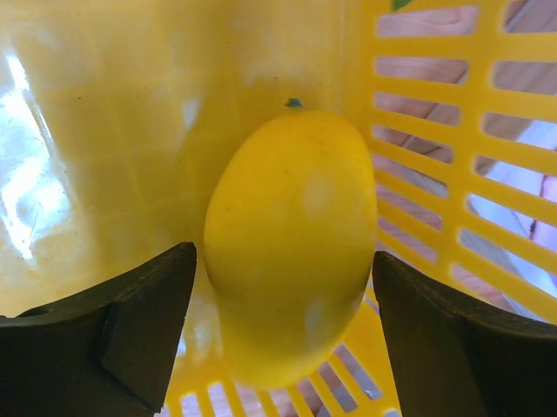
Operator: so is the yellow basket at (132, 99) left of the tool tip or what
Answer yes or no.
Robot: yes
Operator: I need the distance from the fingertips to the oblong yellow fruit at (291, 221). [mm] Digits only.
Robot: 44
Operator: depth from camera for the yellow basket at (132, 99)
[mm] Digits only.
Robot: 118
